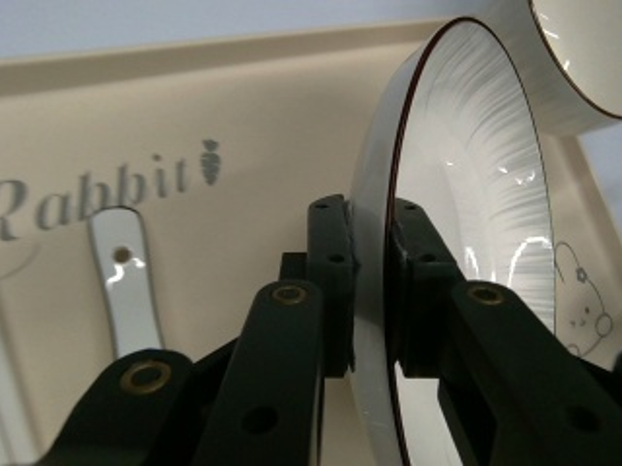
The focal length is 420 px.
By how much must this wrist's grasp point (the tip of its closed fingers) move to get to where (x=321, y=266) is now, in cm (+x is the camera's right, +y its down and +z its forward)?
(-1.4, 0.5, -2.8)

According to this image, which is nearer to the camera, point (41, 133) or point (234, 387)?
point (234, 387)

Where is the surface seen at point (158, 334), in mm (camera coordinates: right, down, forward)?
(-57, 38, 160)

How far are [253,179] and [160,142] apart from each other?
41 mm

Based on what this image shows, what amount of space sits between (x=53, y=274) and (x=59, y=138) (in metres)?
0.050

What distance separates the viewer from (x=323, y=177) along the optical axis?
0.206 m

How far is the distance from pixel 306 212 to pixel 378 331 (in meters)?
0.115

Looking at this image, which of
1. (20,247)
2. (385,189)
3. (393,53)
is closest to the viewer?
(385,189)

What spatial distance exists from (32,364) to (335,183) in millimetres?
140

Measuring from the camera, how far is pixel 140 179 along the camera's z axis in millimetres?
168

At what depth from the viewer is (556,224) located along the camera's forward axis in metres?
0.282

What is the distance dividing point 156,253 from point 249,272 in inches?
1.49

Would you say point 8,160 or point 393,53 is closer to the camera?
point 8,160

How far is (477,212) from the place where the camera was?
189mm

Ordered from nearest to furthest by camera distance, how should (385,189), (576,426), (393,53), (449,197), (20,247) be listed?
(576,426) → (385,189) → (20,247) → (449,197) → (393,53)

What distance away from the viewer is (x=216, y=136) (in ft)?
0.609

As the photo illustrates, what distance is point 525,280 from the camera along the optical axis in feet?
0.645

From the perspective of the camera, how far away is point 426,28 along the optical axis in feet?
0.813

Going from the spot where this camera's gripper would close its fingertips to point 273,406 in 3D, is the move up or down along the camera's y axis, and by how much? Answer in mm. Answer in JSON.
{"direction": "down", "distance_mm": 19}

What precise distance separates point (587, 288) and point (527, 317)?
26.7 cm

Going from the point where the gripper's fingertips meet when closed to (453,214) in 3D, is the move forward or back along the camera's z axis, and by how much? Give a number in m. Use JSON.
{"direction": "forward", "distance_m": 0.074}

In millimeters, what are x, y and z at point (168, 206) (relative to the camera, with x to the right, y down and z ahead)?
(-57, -10, 171)

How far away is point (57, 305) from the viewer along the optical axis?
5.86 inches

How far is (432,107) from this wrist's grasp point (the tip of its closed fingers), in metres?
0.081

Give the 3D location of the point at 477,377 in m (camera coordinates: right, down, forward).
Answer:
(0.025, 0.022, 0.062)

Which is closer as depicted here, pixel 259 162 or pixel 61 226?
pixel 61 226

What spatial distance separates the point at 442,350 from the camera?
3.19 inches
